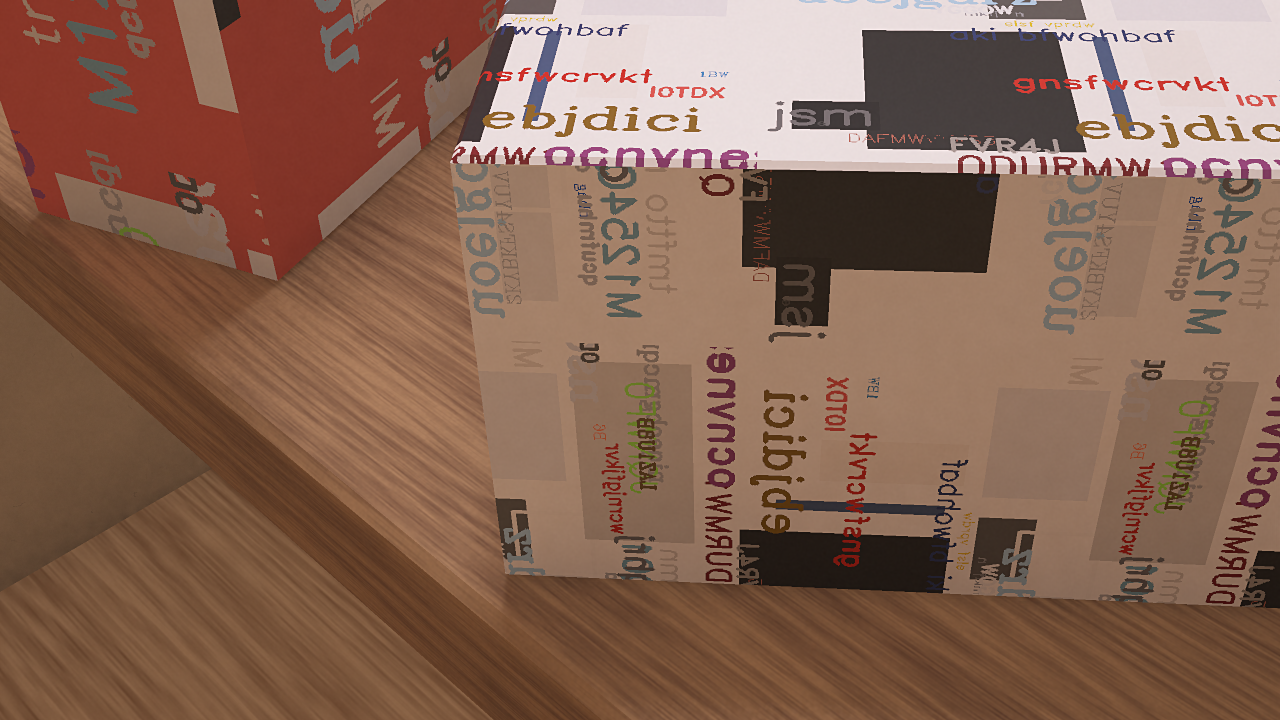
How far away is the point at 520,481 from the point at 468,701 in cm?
84.3

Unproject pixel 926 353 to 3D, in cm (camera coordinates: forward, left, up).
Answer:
(20.1, -3.8, 0.1)

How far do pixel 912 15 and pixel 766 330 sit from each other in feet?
0.166

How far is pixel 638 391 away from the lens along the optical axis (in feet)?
0.688

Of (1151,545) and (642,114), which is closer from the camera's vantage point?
(642,114)

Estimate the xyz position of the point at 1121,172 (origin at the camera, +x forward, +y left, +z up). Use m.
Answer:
(0.181, -0.057, 0.022)

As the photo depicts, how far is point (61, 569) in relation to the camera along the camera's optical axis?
1.140 metres

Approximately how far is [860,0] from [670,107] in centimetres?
3.9

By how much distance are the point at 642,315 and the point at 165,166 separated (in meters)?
0.133

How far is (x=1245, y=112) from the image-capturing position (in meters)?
0.190

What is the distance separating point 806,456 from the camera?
215mm

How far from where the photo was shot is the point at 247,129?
27.7 centimetres

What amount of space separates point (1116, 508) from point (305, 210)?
0.166 metres

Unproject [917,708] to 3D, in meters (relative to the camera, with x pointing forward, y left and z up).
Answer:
(0.215, -0.039, -0.049)

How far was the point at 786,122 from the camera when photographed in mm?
192

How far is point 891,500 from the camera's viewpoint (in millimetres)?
219

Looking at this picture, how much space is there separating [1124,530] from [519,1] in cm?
11.6

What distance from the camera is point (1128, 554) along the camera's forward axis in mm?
221

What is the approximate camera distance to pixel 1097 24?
209 mm
